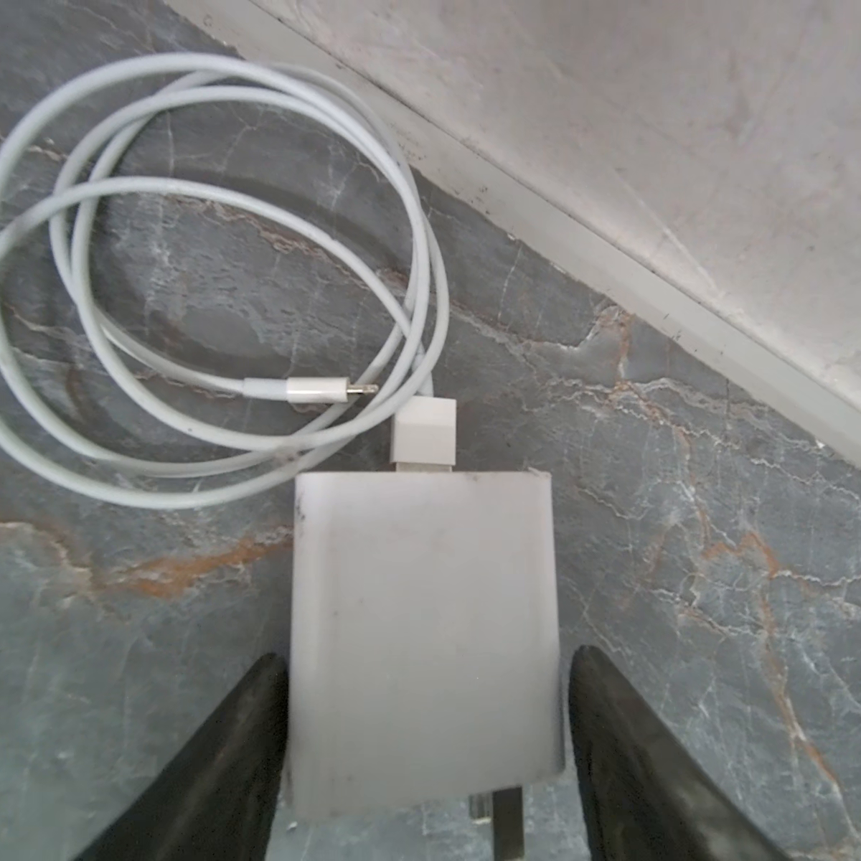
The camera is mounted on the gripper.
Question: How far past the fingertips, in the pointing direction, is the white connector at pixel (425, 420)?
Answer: Around 1.1 inches forward.

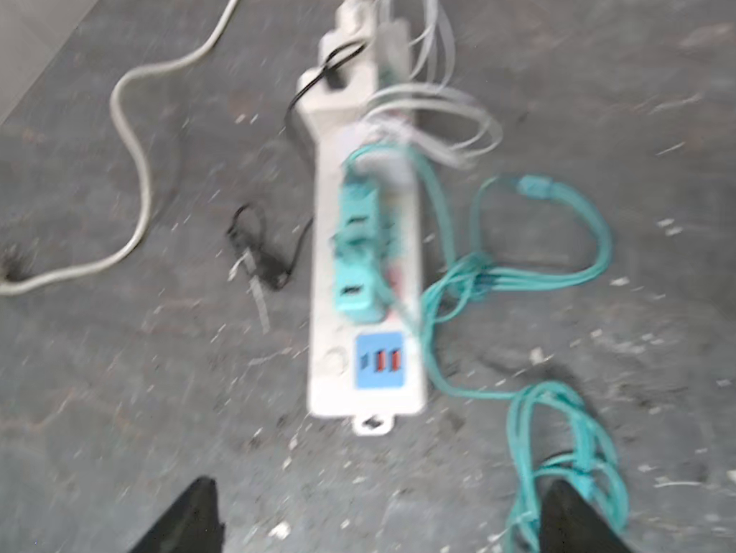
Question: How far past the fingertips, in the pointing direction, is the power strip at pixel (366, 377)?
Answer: Around 7.1 inches forward.

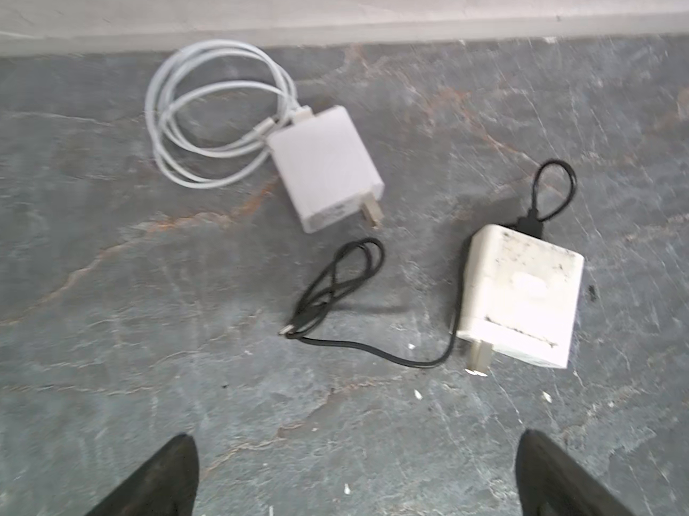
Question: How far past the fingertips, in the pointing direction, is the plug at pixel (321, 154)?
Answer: Around 5.5 inches forward.

